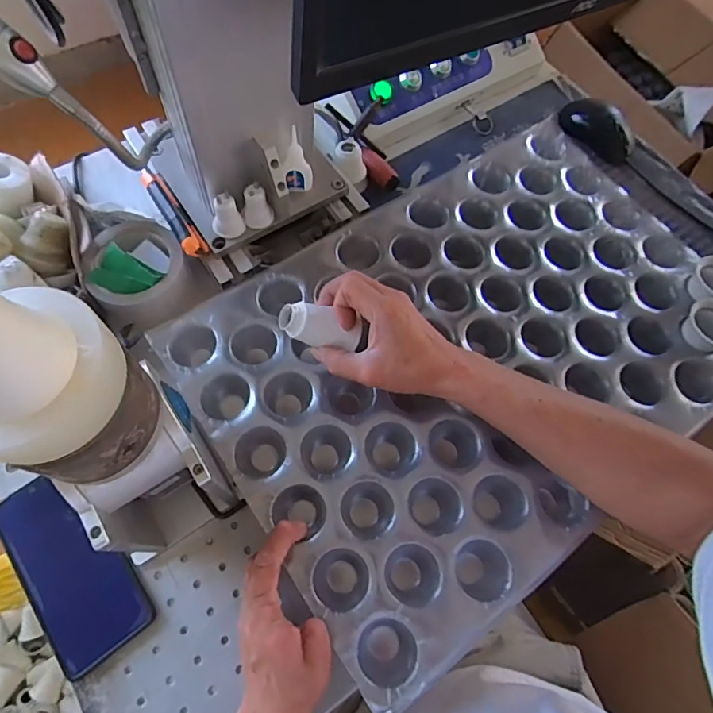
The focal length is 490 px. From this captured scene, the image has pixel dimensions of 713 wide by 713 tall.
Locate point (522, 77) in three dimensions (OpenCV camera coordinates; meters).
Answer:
(0.240, -0.405, 0.704)

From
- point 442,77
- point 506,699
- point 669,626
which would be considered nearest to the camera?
point 506,699

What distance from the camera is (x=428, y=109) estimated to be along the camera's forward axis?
656mm

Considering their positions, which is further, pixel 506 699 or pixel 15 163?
pixel 15 163

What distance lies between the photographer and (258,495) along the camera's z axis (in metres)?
0.414

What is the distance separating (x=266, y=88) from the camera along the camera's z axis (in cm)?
43.4

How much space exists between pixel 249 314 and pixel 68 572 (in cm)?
26.9

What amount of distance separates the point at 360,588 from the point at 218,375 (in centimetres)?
21.7

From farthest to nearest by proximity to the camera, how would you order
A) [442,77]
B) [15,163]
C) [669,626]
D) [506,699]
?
[442,77], [669,626], [15,163], [506,699]

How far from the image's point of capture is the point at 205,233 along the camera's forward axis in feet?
1.668

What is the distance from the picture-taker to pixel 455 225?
54.5 cm

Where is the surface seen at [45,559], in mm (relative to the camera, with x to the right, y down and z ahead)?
(-261, 170, 407)

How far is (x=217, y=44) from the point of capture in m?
0.357

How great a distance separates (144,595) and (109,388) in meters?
0.268

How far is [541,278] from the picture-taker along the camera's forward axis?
21.23 inches

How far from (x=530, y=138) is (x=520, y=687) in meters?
0.584

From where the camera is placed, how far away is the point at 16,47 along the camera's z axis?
285mm

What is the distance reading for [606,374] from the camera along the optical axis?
49.3 centimetres

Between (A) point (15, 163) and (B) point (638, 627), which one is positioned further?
(B) point (638, 627)

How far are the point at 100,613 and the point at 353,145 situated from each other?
21.08 inches

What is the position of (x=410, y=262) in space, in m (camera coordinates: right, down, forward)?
(0.060, -0.105, 0.545)

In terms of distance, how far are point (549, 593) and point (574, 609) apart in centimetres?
4.1

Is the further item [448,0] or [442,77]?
[442,77]
